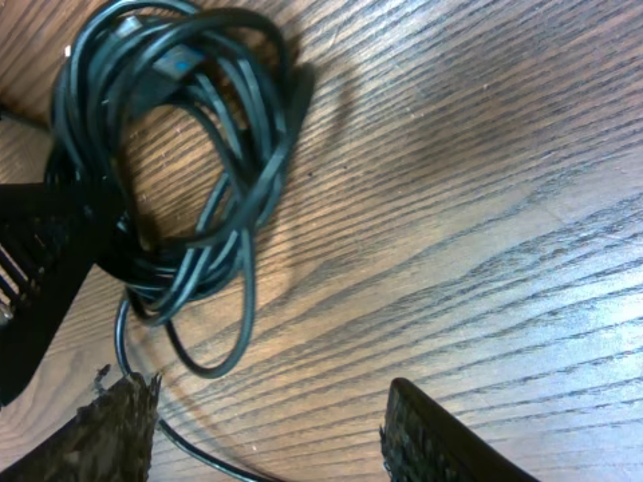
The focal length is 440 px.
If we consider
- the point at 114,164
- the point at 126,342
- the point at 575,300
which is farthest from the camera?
the point at 126,342

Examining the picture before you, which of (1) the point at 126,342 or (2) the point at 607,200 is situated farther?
(1) the point at 126,342

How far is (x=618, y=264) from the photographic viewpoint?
0.420 ft

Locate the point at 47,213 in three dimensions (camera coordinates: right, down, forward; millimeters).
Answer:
(-90, -9, 133)

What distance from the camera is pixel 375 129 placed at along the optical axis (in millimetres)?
134

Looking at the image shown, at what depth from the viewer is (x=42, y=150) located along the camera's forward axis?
0.187 m

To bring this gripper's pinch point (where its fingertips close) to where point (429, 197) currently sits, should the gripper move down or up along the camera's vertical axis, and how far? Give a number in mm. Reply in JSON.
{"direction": "up", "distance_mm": 48}

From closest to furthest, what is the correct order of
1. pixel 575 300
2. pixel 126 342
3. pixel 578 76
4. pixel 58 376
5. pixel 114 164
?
pixel 578 76
pixel 575 300
pixel 114 164
pixel 126 342
pixel 58 376

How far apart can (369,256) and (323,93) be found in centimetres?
5.7

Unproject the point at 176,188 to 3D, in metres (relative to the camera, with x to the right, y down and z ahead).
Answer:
(-0.059, -0.021, 0.170)

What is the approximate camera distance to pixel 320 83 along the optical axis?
0.134 m

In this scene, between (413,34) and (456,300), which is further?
(456,300)

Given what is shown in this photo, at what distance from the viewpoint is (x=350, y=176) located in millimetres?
143

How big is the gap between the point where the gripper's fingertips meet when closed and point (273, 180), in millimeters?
73

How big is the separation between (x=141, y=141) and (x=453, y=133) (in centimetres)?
11.6

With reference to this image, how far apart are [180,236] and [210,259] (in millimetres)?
27

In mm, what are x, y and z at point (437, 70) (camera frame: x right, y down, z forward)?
(31, -47, 122)

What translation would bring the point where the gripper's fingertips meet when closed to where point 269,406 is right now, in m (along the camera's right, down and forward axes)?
(-0.014, 0.044, 0.109)

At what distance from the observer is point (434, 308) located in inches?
6.02

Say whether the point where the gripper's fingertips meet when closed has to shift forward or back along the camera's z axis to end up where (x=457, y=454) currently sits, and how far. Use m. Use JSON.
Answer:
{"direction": "back", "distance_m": 0.030}

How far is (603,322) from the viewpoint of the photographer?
13.6 centimetres

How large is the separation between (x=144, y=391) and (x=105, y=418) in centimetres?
1.3

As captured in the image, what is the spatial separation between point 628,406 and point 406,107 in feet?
0.377

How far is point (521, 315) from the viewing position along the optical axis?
14.4cm

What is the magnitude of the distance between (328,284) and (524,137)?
0.261 feet

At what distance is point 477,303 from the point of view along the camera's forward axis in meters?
0.147

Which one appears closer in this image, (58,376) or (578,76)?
(578,76)
